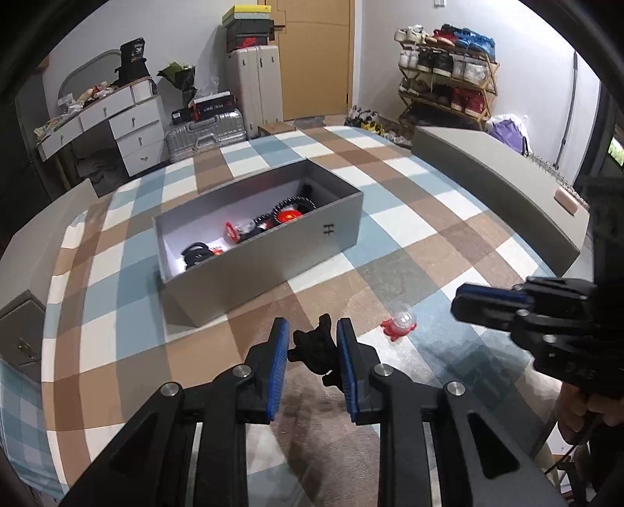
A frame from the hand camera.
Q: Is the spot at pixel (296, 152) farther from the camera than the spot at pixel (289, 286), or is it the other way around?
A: Looking at the spot at pixel (296, 152) and the spot at pixel (289, 286), the one further back is the spot at pixel (296, 152).
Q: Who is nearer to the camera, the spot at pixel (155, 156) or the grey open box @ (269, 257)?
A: Depth-wise, of the spot at pixel (155, 156) and the grey open box @ (269, 257), the nearer is the grey open box @ (269, 257).
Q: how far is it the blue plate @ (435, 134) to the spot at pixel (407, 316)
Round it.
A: I can't spot any blue plate.
